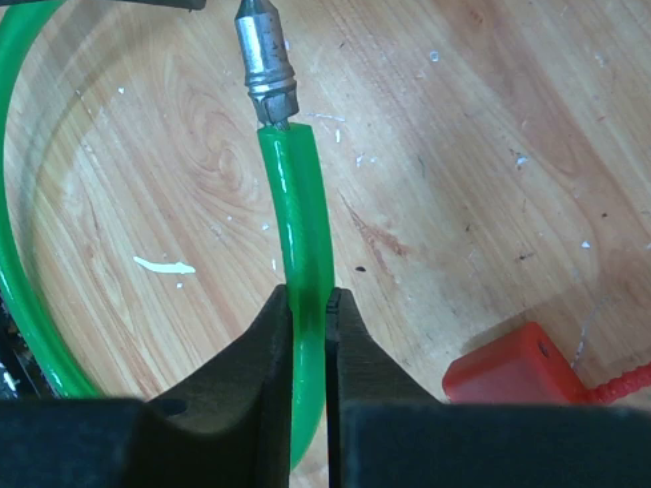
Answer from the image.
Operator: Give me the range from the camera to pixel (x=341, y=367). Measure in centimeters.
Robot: 9.1 cm
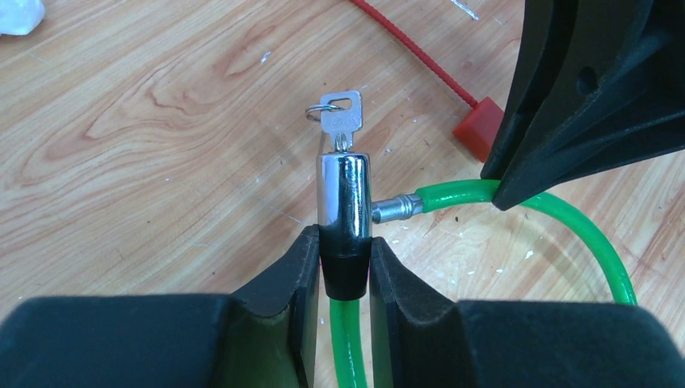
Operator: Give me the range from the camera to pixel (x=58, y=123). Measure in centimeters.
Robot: 18.8 cm
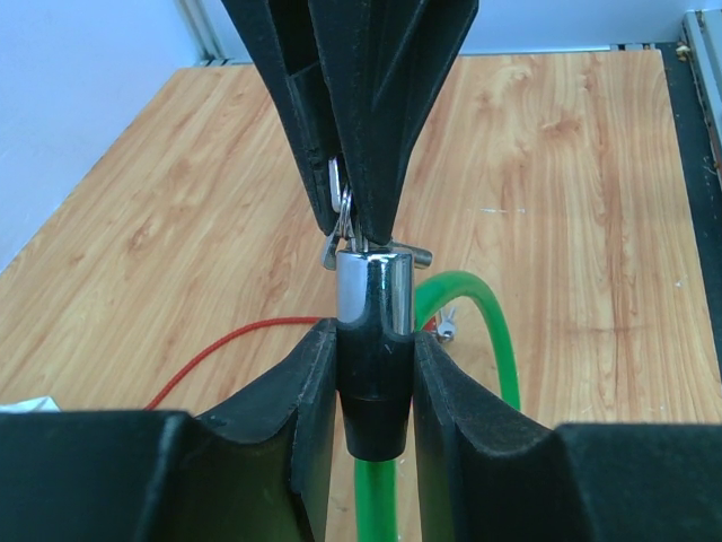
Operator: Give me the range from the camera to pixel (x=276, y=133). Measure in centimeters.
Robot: 62.6 cm
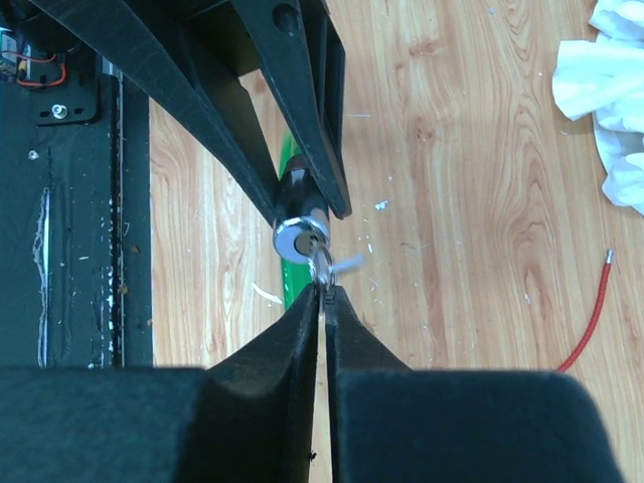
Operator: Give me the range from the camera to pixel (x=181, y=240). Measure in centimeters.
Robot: 42.5 cm
